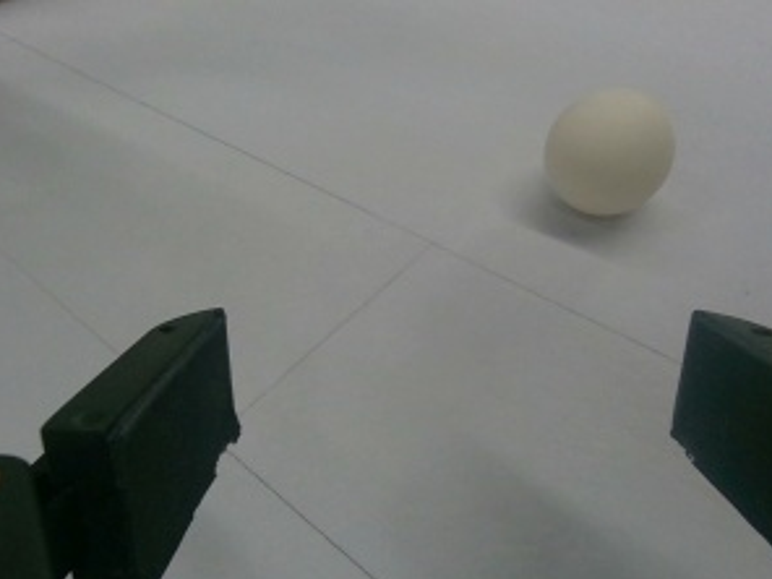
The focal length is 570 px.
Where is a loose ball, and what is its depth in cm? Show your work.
Position in the image: (608, 149)
Edge pixels: (546, 153), (674, 153)
Apparent size = 674 - 546 = 128 px
Actual size ~ 3.8 cm
Distance from the camera = focal length * actual size / apparent size = 570 * 3.8 / 128 = 16.9 cm
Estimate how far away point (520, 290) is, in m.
0.173
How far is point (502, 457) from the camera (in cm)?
13.6
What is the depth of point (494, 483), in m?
0.132
